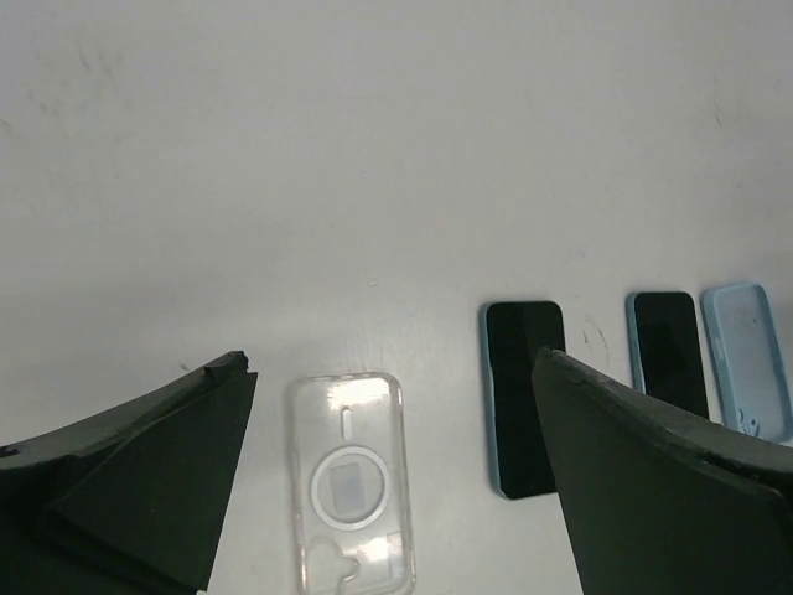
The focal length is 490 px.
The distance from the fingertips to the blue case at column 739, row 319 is 41.6 centimeters.
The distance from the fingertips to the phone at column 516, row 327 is 23.8 centimeters.
